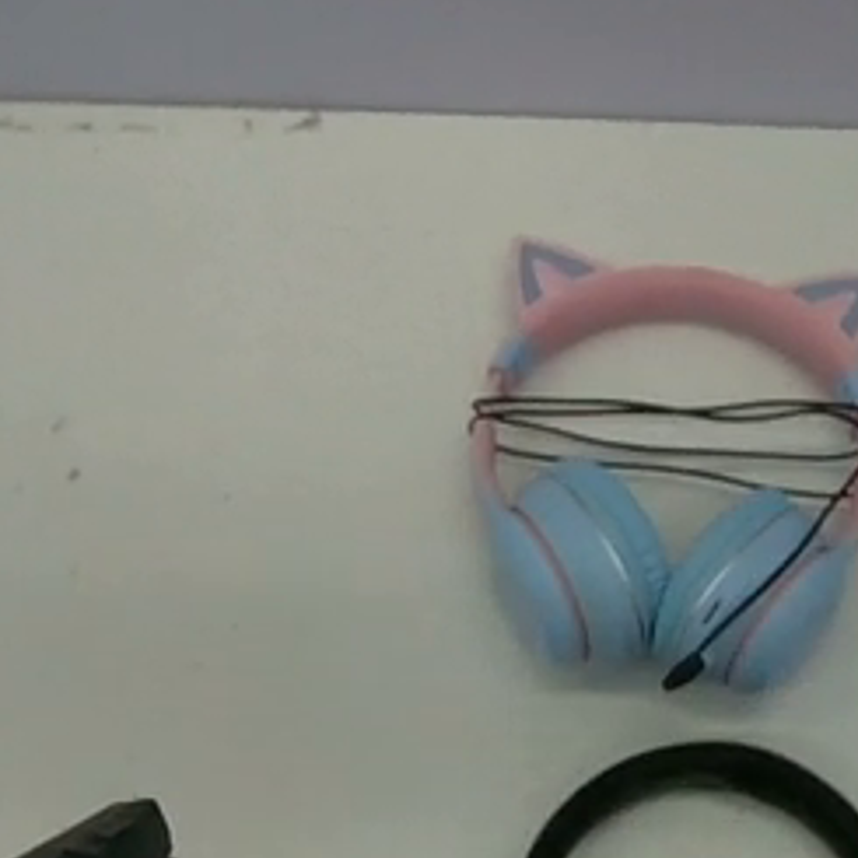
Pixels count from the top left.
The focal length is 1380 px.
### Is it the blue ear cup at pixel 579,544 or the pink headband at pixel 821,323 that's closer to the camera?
the blue ear cup

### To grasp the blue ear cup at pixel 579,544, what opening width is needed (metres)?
approximately 0.064 metres

